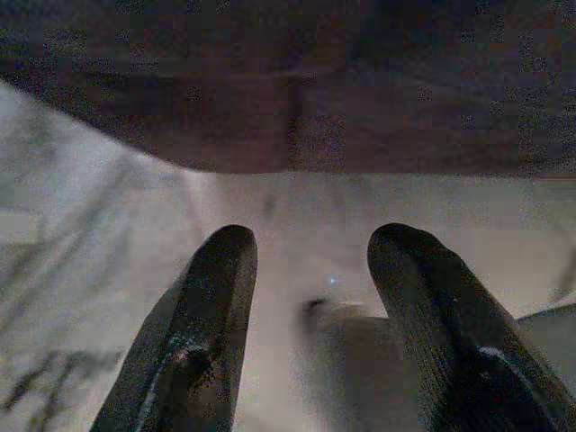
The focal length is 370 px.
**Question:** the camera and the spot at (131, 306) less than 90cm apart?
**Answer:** yes

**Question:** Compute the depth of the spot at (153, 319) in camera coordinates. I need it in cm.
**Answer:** About 6.5cm from the camera.

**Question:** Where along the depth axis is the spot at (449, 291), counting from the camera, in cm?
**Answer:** I'd say 6.6cm.

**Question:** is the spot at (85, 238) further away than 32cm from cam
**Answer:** yes

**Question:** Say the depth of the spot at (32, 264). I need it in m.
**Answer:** Looks like 0.643m.

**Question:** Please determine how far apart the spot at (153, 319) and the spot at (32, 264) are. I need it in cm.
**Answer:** Roughly 72.5cm in a straight line.

